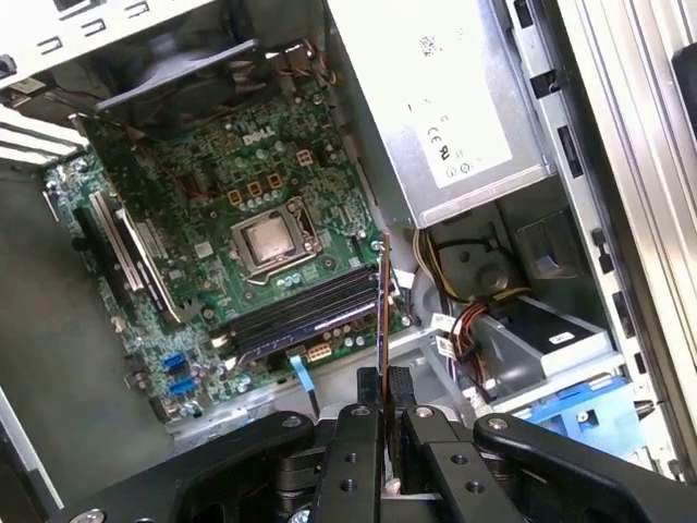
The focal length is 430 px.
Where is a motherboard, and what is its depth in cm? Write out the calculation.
Location: (225, 239)
Endpoints: (97, 286), (358, 177)
Apparent span = sqrt((358 - 97)^2 + (286 - 177)^2) = 283 px
Physical span ≈ 24.6 cm
Distance = focal length * physical span / apparent span = 430 * 24.6 / 283 = 37.4 cm
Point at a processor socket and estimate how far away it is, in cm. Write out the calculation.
Location: (277, 239)
Endpoints: (237, 254), (311, 223)
Apparent span = sqrt((311 - 237)^2 + (254 - 223)^2) = 80 px
Physical span ≈ 6.9 cm
Distance = focal length * physical span / apparent span = 430 * 6.9 / 80 = 37.1 cm
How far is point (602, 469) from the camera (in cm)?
8.8
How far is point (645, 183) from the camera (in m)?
0.213
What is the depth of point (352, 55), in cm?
21.9
